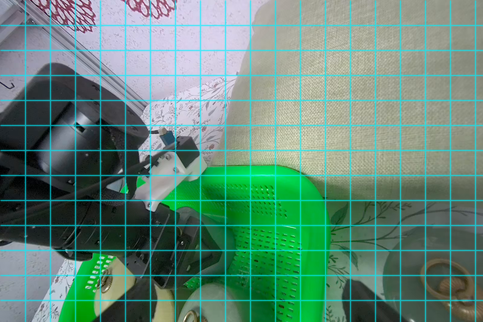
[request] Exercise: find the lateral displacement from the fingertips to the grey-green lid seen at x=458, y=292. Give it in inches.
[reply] Right by 4.8 in.
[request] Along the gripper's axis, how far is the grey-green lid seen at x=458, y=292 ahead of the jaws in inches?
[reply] 0.6 in.
